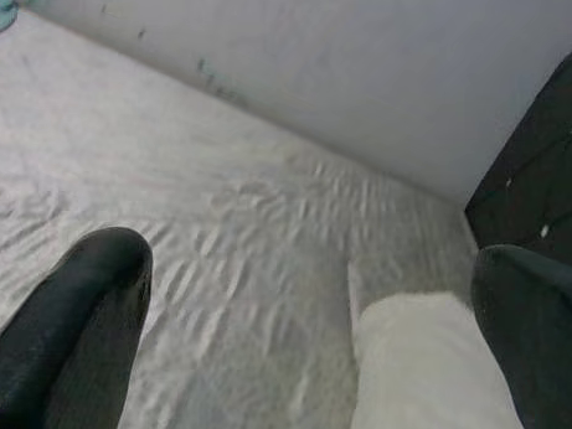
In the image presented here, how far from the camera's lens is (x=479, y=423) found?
1.464 feet

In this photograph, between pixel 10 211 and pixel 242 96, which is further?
pixel 242 96

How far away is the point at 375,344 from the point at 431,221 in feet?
2.114

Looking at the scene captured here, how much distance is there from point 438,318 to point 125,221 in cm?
46.4

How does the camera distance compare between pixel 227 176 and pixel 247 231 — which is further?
pixel 227 176

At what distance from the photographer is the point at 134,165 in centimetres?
90.7

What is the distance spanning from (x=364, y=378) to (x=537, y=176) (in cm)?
70.4

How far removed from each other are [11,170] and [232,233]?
34.8 centimetres

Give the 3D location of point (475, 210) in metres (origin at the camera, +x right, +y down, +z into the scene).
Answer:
(0.485, -0.011, 1.294)

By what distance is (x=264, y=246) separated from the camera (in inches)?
33.77

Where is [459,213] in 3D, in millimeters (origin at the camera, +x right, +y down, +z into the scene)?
(454, -1, 1323)

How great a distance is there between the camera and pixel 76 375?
6.5 cm

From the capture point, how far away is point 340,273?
2.891 feet

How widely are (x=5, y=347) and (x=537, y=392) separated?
0.256 feet

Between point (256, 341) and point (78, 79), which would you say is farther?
point (78, 79)

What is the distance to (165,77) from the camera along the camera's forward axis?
135.0 cm

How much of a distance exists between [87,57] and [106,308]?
1322 mm

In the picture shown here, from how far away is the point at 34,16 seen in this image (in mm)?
1338

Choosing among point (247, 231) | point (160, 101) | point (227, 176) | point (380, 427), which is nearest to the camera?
point (380, 427)

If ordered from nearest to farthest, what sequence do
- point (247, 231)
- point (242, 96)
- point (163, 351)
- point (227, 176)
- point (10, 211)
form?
point (163, 351) < point (10, 211) < point (247, 231) < point (227, 176) < point (242, 96)

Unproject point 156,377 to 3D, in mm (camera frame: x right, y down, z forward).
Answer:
(-140, 178, 546)

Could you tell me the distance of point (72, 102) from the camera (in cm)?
101.9

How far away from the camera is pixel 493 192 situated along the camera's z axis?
4.076 ft
